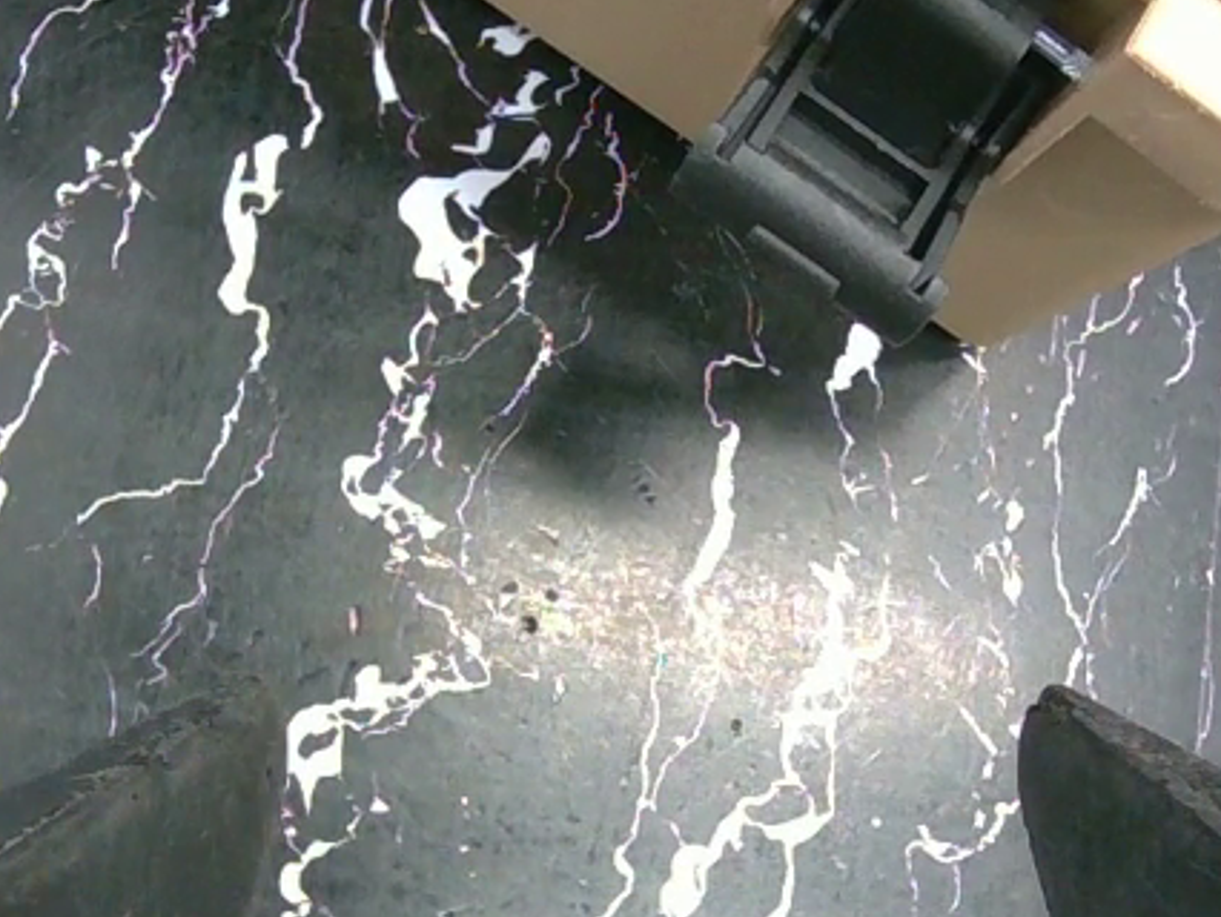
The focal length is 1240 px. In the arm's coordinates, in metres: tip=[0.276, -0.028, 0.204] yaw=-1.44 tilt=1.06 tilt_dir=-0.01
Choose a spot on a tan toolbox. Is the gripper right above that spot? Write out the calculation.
Tan toolbox: at (1007, 70)
Going straight down, the gripper lands at: (491, 735)
Gap right in the picture: about 0.074 m
Gap up in the picture: about 0.114 m
Picture right, in the arm's axes = (cos(yaw), sin(yaw)) = (cos(-1.44), sin(-1.44)) = (0.130, -0.991)
Picture up, in the arm's axes = (-sin(yaw), cos(yaw)) = (0.991, 0.130)
Move = gap right * picture right + gap up * picture up = 0.074 * (0.130, -0.991) + 0.114 * (0.991, 0.130) = (0.123, -0.059) m
Goal = tip + move = (0.276, -0.028) + (0.123, -0.059) = (0.399, -0.087) m
Length of the move = sqrt(0.123^2 + (-0.059)^2) = 0.136 m
Lined up (within 0.02 m)? 0.136 >= 0.02, so no
